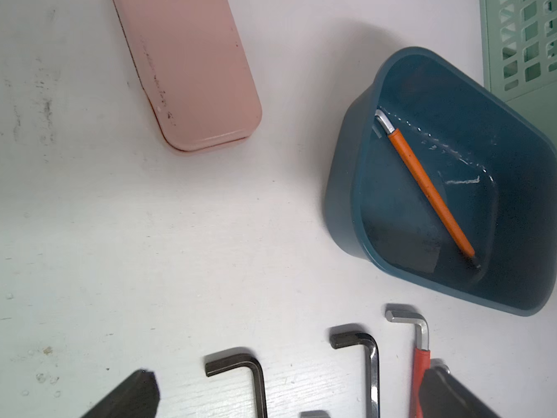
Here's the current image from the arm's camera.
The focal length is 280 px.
[INFO] left or right from the gripper to the hex key seen at 238,360: left
[INFO] L/R offset from the jaws to the pink case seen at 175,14 (cm; use signs: + is right): -7.5
[INFO] the hex key seen at 238,360 along-axis offset from the jaw tips (cm): 8.1
[INFO] tool-frame up/down offset to the pink case (cm; positive means up): +11.9
